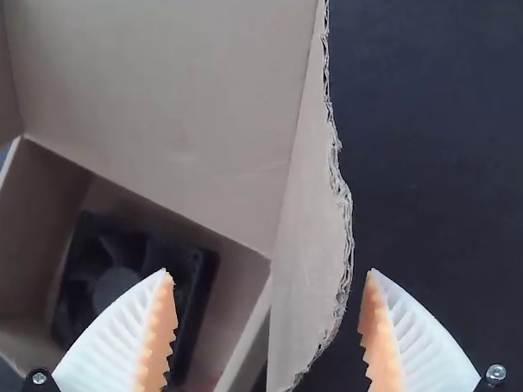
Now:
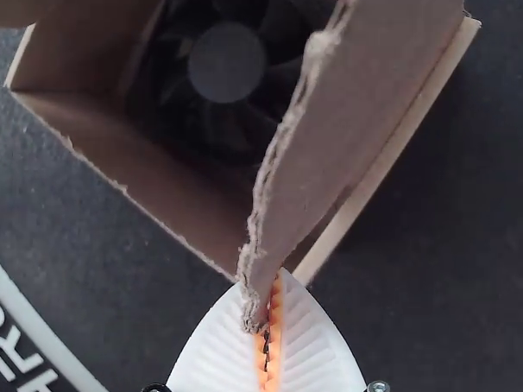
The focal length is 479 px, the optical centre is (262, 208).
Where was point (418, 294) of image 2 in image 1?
out of view
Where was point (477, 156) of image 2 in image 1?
[332, 352]
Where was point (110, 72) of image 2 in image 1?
[37, 298]
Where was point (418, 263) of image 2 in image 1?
out of view
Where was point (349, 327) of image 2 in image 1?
out of view
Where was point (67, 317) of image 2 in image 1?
out of view
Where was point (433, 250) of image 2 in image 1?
out of view
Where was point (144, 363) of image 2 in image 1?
out of view
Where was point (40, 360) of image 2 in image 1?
out of view
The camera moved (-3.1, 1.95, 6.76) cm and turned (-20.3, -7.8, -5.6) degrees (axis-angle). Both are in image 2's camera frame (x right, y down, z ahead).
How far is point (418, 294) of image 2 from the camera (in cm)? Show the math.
Match in image 1: out of view, so can't triangulate
Depth ≈ 23.6 cm
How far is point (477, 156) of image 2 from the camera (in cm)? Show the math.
Match in image 1: (332, 352)
Lens distortion: too large to triangulate
Depth ≈ 21.5 cm
